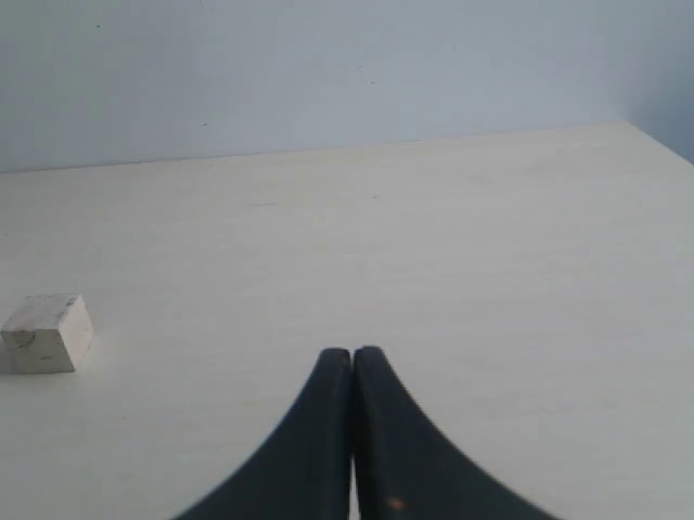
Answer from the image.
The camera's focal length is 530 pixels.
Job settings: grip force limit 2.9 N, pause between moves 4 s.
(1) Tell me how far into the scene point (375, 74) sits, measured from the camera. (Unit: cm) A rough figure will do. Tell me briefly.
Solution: In this image, the depth of point (375, 74) is roughly 64 centimetres.
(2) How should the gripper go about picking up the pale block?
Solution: Line the open fingers up with two opposite sides of the block and close them gently.
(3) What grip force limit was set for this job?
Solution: 2.9 N
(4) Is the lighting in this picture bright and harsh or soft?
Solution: The lighting is soft and fairly even, with no harsh glare.
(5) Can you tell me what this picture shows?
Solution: A dark gripper reaches over a mostly bare, pale surface with a small whitish block at the left and a plain bluish-grey backdrop behind.
